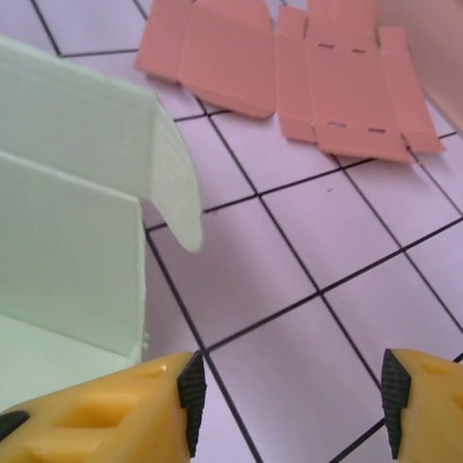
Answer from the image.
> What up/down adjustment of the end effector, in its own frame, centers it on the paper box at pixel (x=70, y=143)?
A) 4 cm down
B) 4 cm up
B
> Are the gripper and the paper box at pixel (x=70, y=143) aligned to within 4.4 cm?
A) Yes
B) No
B
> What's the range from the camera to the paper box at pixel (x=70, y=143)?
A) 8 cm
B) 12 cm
B
